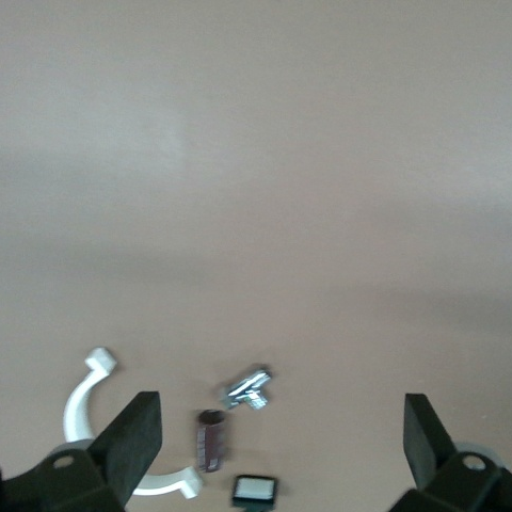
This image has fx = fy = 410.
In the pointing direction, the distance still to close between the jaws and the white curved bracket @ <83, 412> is 0.29 m.
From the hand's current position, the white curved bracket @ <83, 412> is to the left.
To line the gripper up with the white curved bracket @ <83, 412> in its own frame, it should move 0.25 m to the left and 0.14 m down.
